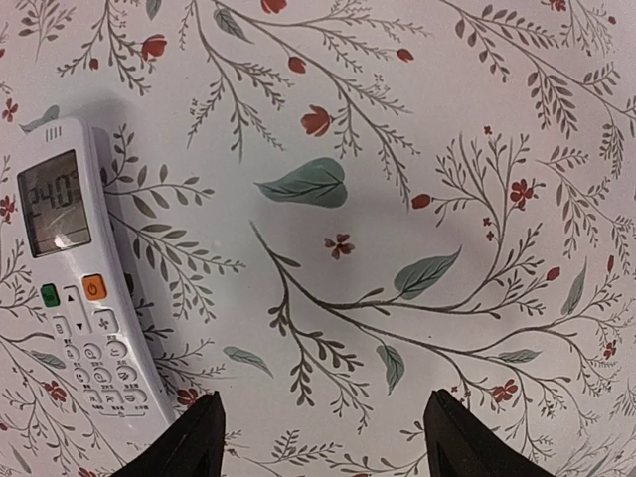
### Determine how far the end effector tips are from the white remote control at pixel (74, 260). Use a full sentence.
The white remote control sits 10.6 centimetres from the gripper's fingertips.

